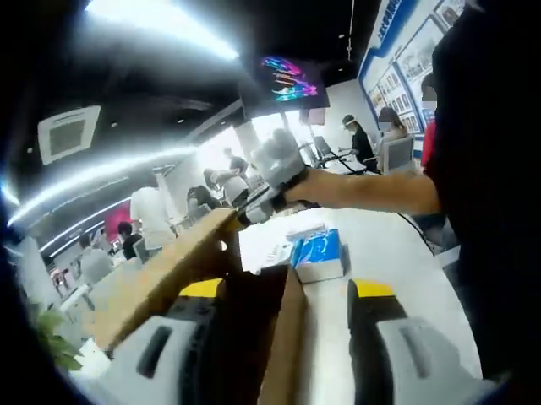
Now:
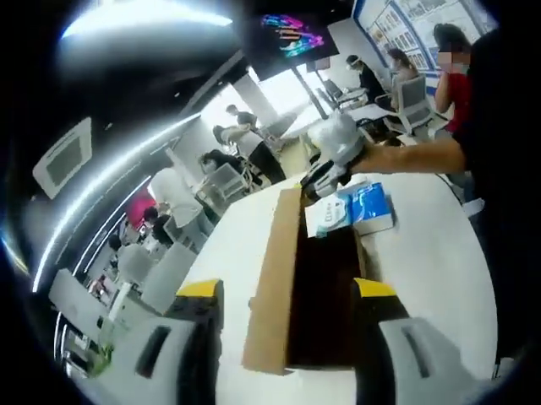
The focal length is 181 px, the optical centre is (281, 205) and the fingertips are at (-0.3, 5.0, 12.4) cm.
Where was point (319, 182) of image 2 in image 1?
[252, 204]
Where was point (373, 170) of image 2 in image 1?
[315, 198]
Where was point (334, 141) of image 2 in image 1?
[267, 156]
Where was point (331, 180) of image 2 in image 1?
[262, 202]
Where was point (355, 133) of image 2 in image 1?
[294, 151]
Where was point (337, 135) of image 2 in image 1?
[270, 149]
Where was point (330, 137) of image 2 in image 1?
[263, 151]
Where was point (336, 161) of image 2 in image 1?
[267, 179]
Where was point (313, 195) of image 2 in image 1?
[243, 218]
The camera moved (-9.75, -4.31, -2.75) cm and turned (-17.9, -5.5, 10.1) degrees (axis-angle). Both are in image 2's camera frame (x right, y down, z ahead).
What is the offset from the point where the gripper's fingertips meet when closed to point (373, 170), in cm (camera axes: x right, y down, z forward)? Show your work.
In image 1: (315, 198)
Lens distortion: too large to triangulate
Depth: about 28.1 cm
Right of the camera: about 15.9 cm
Down from the camera: about -6.1 cm
From the fingertips = (right, down, depth) - fingertips = (15.9, -6.1, 28.1) - (-0.3, 5.0, 12.4) = (16.2, -11.1, 15.7) cm
Between the fingers? no
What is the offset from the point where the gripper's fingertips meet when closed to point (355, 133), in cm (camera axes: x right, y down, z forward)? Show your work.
In image 1: (294, 151)
Lens distortion: too large to triangulate
Depth: about 24.7 cm
Right of the camera: about 11.4 cm
Down from the camera: about -11.1 cm
From the fingertips = (right, down, depth) - fingertips = (11.4, -11.1, 24.7) - (-0.3, 5.0, 12.4) = (11.7, -16.1, 12.3) cm
Between the fingers? no
